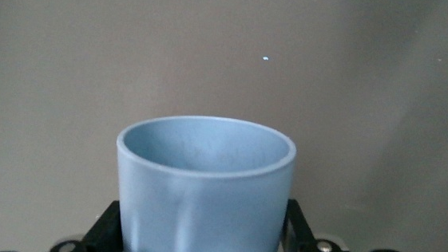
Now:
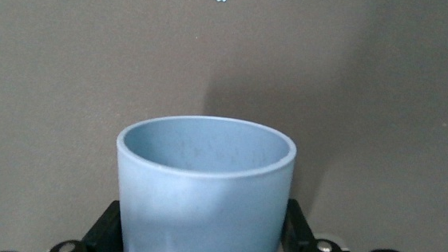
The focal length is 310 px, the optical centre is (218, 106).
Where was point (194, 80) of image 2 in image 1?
[249, 95]
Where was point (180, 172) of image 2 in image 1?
moved
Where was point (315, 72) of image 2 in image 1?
[306, 92]
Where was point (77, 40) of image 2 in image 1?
[194, 78]
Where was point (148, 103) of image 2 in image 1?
[228, 106]
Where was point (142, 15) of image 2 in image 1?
[225, 66]
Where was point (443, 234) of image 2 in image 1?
[367, 164]
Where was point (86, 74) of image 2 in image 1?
[199, 93]
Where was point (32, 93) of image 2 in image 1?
[173, 102]
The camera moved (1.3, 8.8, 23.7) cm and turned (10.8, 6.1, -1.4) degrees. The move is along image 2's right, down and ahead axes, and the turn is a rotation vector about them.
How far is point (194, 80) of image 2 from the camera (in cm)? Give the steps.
Same point in image 1: (249, 95)
Lens distortion: small
With the camera's turn undone = (249, 95) rotated by (-10.8, -6.1, 1.4) degrees = (216, 154)
Parallax in y = 154 − 80 = 74 px
Pixels from centre = 154 − 106 = 48 px
Depth = (focal length × move down − pixels from centre × move ahead) / parallax = (310 × 8.8 − 48 × 23.7) / 74 = (2728 − 1137.6) / 74 = 1590.4 / 74 = 21.5 cm
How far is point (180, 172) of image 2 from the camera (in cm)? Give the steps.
Same point in image 1: it moved, so can't triangulate
Depth ≈ 10.1 cm
